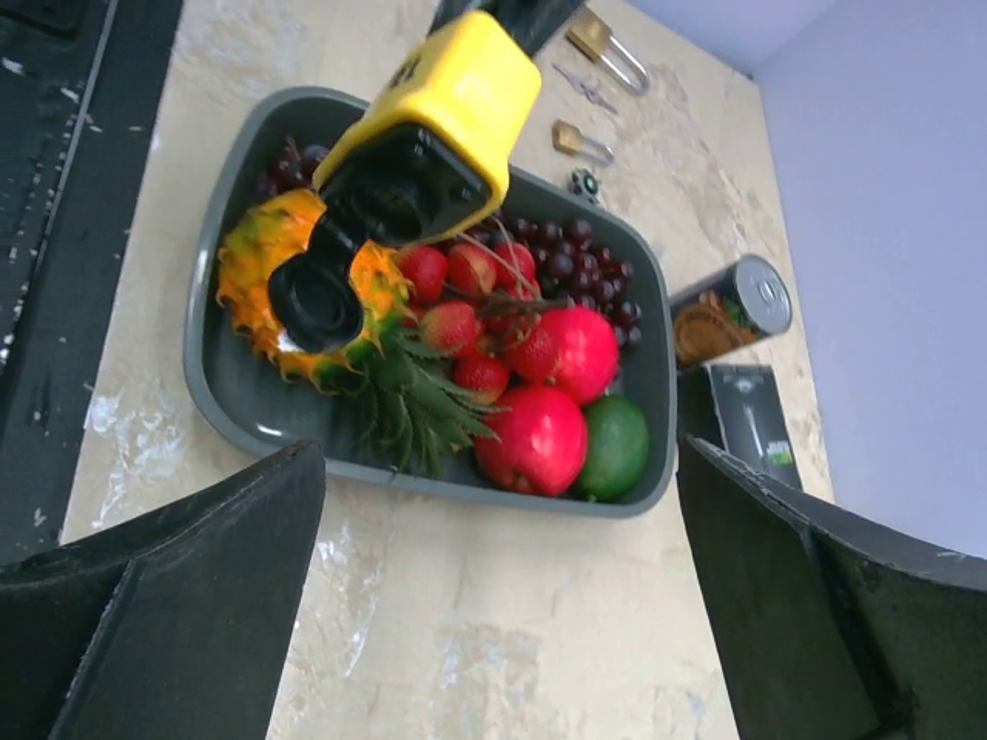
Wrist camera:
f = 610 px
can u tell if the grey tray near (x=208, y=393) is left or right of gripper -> left
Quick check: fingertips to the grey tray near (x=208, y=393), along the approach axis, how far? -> 10.9cm
